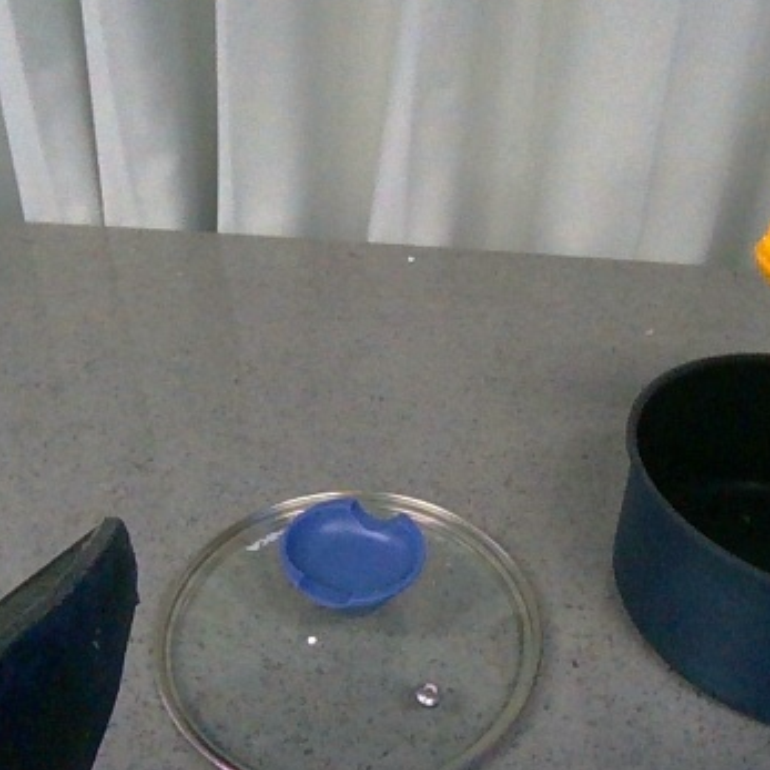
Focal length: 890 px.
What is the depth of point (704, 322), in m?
0.65
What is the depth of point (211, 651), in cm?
38.6
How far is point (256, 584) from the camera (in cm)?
42.0
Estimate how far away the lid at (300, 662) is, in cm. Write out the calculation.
Physical size ≈ 17.3 cm
Edges: (162, 701), (539, 597)
Size in pixels = √((539 - 162)² + (701 - 597)²) = 391 px
Distance from the camera = focal length × physical size / size in pixels = 890 × 17.3 / 391 = 39.4 cm
